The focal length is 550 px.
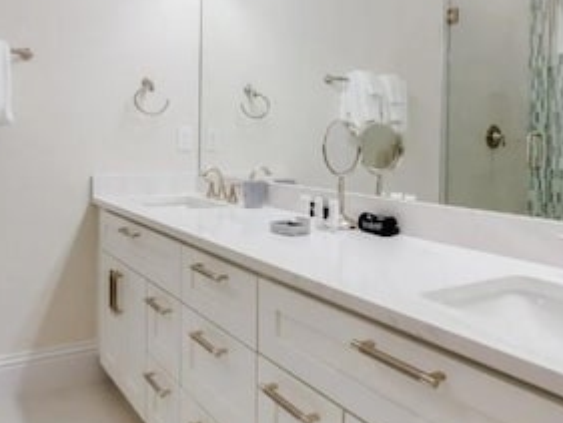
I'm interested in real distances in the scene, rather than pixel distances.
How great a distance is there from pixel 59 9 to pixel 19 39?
219 millimetres

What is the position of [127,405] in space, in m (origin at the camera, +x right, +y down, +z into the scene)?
(-0.64, 0.77, 2.33)

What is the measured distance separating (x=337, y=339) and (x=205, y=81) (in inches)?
72.6

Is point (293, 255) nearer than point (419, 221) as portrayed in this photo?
Yes

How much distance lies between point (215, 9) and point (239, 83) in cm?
42

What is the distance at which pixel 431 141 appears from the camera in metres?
1.61

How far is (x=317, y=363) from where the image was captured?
1.11m

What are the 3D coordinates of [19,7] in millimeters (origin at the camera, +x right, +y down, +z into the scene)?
(-1096, -849, 2119)

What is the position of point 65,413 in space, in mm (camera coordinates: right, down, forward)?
(-861, 781, 2228)

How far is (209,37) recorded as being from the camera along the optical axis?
2571 millimetres

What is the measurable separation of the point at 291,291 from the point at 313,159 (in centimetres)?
98

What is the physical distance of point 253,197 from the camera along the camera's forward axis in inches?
88.6

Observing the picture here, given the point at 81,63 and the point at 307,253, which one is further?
the point at 81,63

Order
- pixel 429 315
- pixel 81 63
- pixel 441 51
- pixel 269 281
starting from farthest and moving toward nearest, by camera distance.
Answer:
pixel 81 63 > pixel 441 51 > pixel 269 281 > pixel 429 315

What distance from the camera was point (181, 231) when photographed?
159 cm

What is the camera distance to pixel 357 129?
1.87m

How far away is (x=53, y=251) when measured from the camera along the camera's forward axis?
2.35 metres

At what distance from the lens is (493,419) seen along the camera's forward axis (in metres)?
0.80

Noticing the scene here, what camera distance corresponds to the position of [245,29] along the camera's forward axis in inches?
93.5

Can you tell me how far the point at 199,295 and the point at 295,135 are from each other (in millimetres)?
866

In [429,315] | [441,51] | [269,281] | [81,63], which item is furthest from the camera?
[81,63]

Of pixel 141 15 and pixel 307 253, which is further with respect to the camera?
pixel 141 15

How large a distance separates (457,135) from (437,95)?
0.45ft
